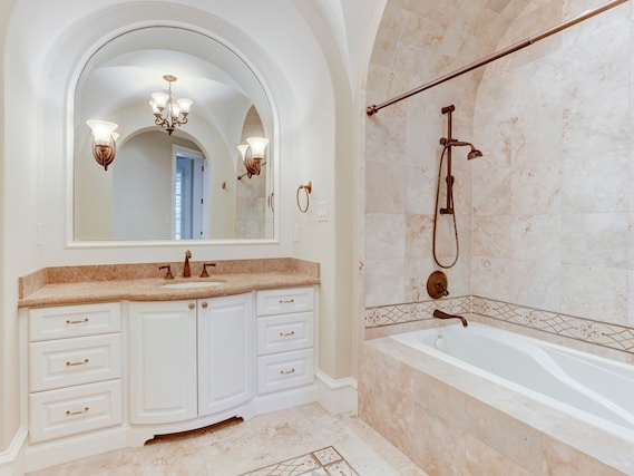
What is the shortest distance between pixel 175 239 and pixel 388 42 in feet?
6.19

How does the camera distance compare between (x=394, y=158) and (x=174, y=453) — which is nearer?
(x=174, y=453)

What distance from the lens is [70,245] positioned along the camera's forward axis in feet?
7.41

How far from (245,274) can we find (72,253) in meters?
1.07

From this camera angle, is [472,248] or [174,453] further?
[472,248]

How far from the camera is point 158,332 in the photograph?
1.98m

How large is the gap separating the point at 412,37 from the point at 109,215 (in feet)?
7.32

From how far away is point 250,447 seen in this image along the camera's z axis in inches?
77.1

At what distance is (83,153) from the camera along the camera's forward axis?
2.34m

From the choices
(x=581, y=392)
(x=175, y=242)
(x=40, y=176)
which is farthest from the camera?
(x=175, y=242)

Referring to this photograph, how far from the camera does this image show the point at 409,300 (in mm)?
2383

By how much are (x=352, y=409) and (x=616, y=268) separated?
5.59 feet

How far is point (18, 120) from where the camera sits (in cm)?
176

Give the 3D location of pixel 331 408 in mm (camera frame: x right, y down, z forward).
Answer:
(95, 1081, 2275)

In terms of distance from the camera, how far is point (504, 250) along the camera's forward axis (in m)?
2.42

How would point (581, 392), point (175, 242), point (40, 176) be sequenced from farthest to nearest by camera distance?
point (175, 242) → point (40, 176) → point (581, 392)

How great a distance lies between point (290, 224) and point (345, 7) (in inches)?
58.6

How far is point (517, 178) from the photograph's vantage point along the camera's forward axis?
2.31m

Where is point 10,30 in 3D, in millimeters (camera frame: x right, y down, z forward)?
(-1302, -883, 1584)

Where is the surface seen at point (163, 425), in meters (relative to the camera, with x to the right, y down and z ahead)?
(-0.84, 1.02, 2.00)

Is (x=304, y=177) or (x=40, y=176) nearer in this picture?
(x=40, y=176)

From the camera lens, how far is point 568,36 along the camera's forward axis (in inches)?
79.9

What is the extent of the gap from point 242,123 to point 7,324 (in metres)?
1.88
